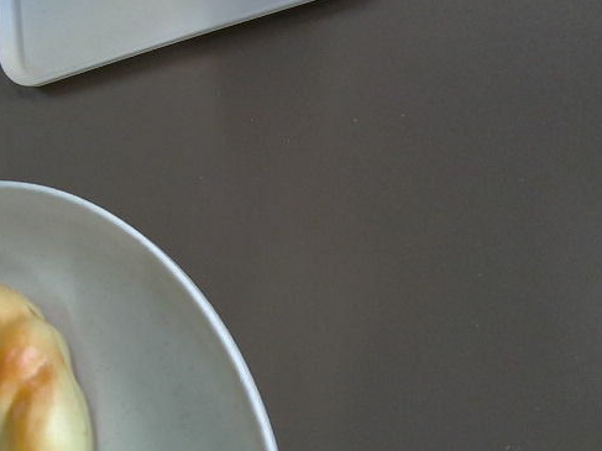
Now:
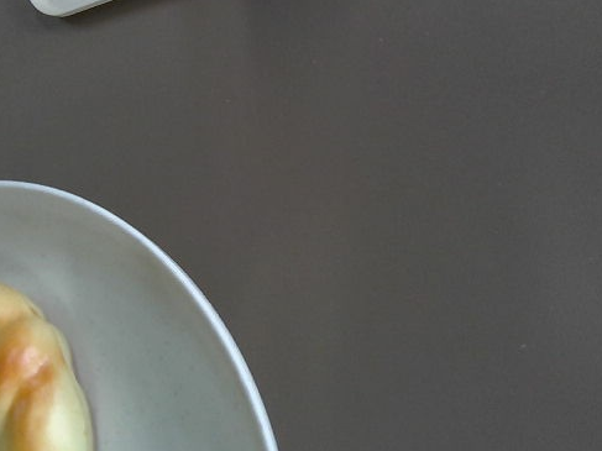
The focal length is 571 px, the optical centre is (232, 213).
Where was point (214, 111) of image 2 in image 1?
[186, 189]
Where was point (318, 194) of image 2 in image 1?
[291, 279]
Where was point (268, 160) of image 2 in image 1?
[240, 241]
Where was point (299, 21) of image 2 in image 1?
[270, 99]
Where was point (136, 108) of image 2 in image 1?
[108, 182]
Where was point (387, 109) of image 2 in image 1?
[360, 193]
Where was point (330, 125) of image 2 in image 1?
[302, 207]
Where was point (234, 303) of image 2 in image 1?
hidden
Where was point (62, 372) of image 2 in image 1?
moved
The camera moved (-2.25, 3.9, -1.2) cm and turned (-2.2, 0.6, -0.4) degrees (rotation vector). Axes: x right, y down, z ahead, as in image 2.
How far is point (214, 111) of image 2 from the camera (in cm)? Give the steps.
In image 1: (186, 189)
Lens distortion: small
With the camera's turn undone = (186, 189) rotated by (2.2, -0.6, 0.4) degrees = (180, 167)
Disparity in y = 167 - 111 = 56 px
Pixels from centre = 167 - 213 = -46 px
Depth = (focal length × move down - pixels from centre × move ahead) / disparity = (571 × 3.9 - (-46) × (-1.2)) / 56 = (2226.9 - 55.2) / 56 = 2171.7 / 56 = 38.8 cm
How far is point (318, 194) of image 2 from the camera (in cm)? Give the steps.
In image 1: (291, 279)
Lens distortion: small
With the camera's turn undone = (291, 279) rotated by (2.2, -0.6, 0.4) degrees = (284, 257)
Disparity in y = 257 - 194 = 63 px
Pixels from centre = 257 - 213 = 44 px
Depth = (focal length × move down - pixels from centre × move ahead) / disparity = (571 × 3.9 - 44 × (-1.2)) / 63 = (2226.9 - (-52.8)) / 63 = 2279.7 / 63 = 36.2 cm
